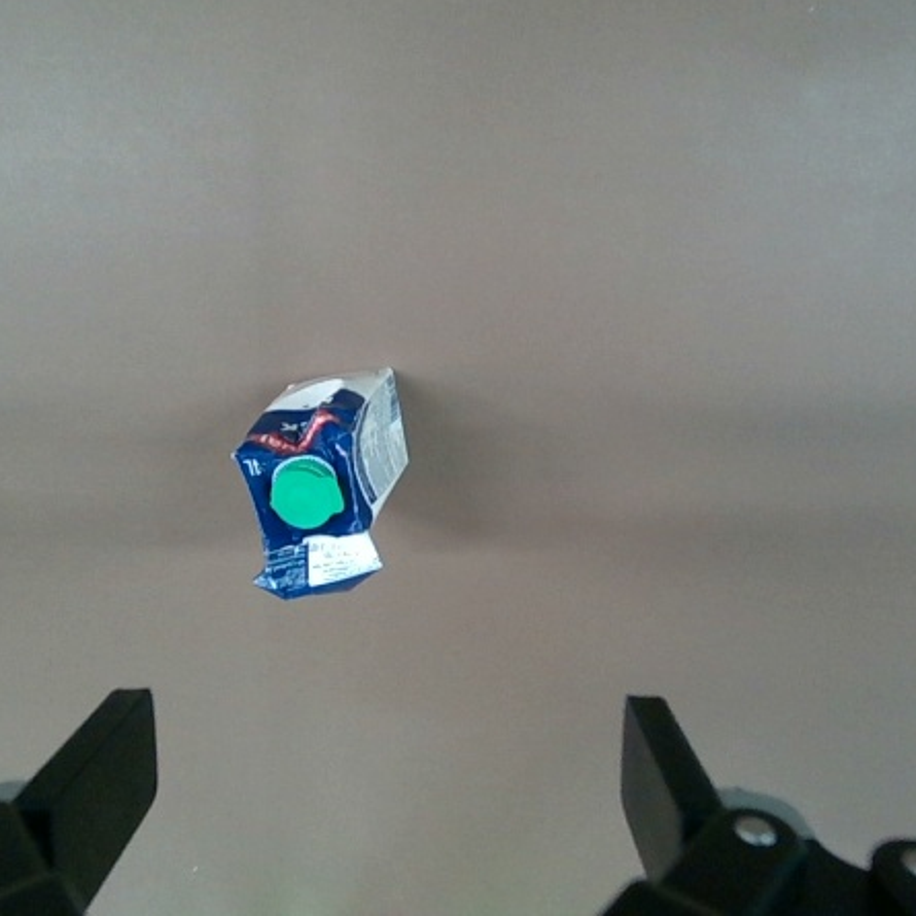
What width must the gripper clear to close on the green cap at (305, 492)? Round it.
Roughly 3 centimetres.
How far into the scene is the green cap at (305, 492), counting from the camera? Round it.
37 centimetres or so.
